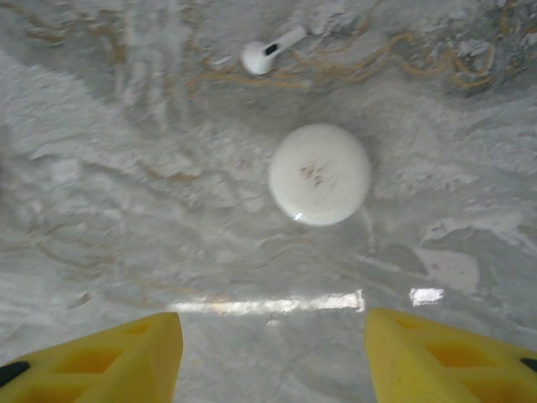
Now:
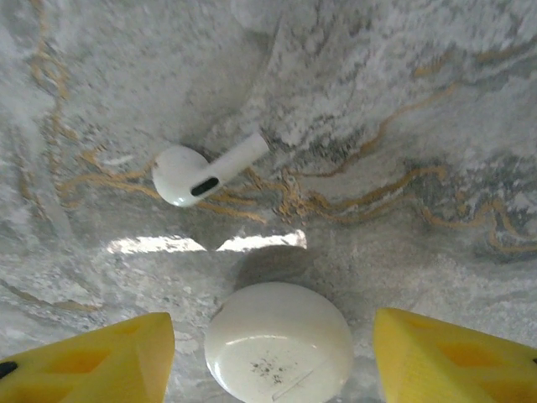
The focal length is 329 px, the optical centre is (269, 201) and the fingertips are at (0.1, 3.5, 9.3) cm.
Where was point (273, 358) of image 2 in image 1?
[314, 159]
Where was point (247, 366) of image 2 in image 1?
[296, 172]
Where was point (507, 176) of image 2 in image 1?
[451, 32]
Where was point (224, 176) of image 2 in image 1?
[281, 44]
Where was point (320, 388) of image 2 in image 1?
[350, 186]
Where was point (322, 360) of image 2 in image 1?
[348, 159]
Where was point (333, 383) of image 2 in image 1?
[358, 183]
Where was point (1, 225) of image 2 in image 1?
[149, 117]
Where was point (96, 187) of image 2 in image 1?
[207, 81]
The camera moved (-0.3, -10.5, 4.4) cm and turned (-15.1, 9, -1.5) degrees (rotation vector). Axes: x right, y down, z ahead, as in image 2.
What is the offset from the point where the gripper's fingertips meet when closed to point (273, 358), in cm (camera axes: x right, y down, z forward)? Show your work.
Match in image 1: (314, 159)
Lens distortion: small
With the camera's turn undone = (314, 159) rotated by (15.1, -9, 1.5) degrees = (265, 67)
Shift in y = 67 - 358 = -291 px
Pixels from centre = 67 - 201 = -134 px
Depth = (focal length * move down - pixels from centre * move ahead) / shift = (329 * (-10.5) - (-134) * 4.4) / (-291) = (-3454.5 - (-589.6)) / (-291) = -2864.9 / (-291) = 9.8 cm
Right of the camera = (x - centre x) * depth / focal length = (273 - 269) * 9.8 / 329 = 0.1 cm
Down from the camera = (y - centre y) * depth / focal length = (358 - 201) * 9.8 / 329 = 4.7 cm
Offset = (right, down, depth) - fingertips = (0.1, 4.7, 9.8) - (0.1, 3.5, 9.3) = (0.0, 1.2, 0.5) cm
Would the fingertips close on that exact spot? maybe
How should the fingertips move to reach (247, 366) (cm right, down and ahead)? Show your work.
Match in image 1: (296, 172)
Lens distortion: small
With the camera's turn undone = (296, 172) rotated by (15.1, -9, 1.5) degrees = (246, 80)
Shift in y = 80 - 366 = -286 px
Pixels from centre = 80 - 201 = -121 px
Depth = (focal length * move down - pixels from centre * move ahead) / shift = (329 * (-10.5) - (-121) * 4.4) / (-286) = (-3454.5 - (-532.4)) / (-286) = -2922.1 / (-286) = 10.2 cm
Right of the camera = (x - centre x) * depth / focal length = (247 - 269) * 10.2 / 329 = -0.7 cm
Down from the camera = (y - centre y) * depth / focal length = (366 - 201) * 10.2 / 329 = 5.1 cm
Offset = (right, down, depth) - fingertips = (-0.7, 5.1, 10.2) - (0.1, 3.5, 9.3) = (-0.8, 1.6, 0.9) cm
Would the fingertips close on that exact spot? no
